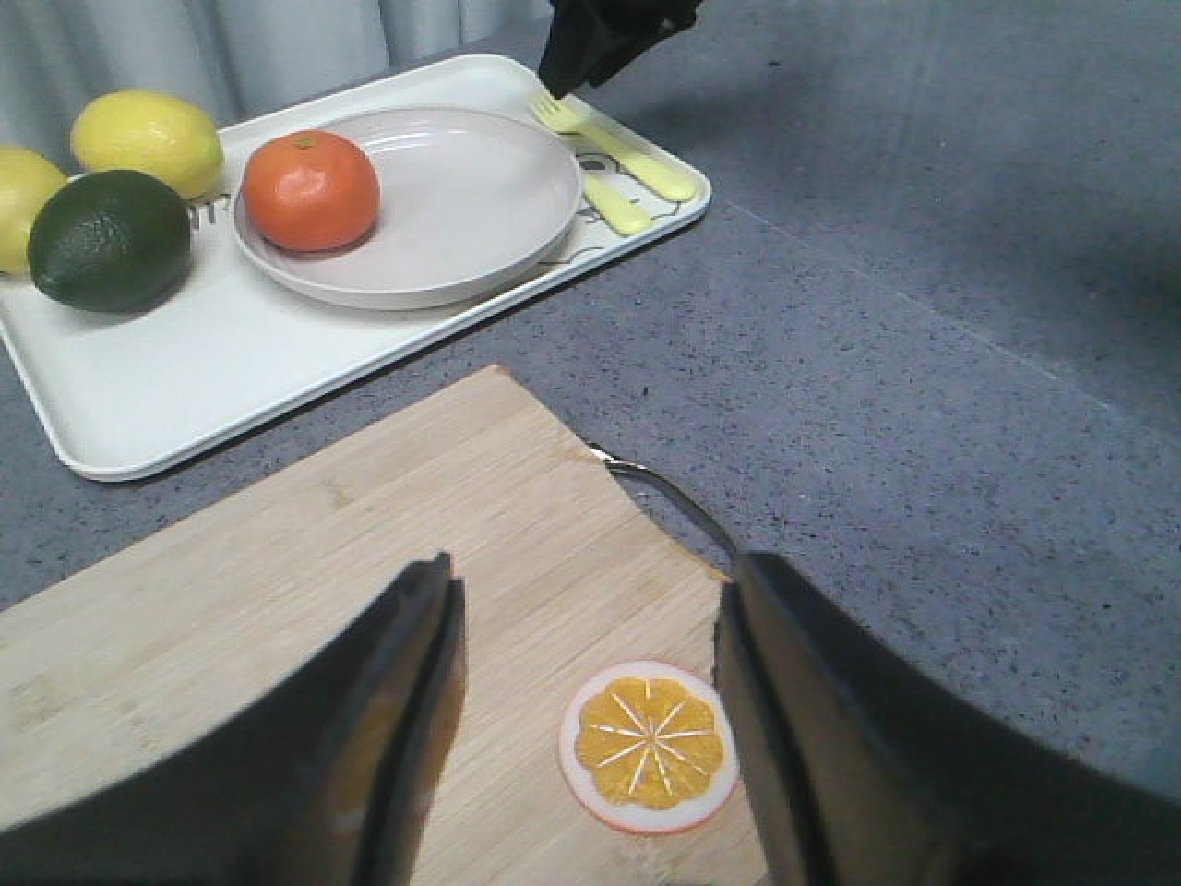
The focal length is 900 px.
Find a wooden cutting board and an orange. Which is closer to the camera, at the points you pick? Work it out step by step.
Wooden cutting board: pixel (137, 654), depth: about 32.4 cm
Orange: pixel (309, 183), depth: about 47.6 cm
Depths: 32.4 < 47.6
Answer: wooden cutting board
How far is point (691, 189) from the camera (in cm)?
55.2
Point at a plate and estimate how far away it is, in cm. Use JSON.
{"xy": [482, 189], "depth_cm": 56.8}
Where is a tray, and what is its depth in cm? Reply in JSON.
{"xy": [133, 395], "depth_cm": 43.5}
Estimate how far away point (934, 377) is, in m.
0.442
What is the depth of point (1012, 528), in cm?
37.8
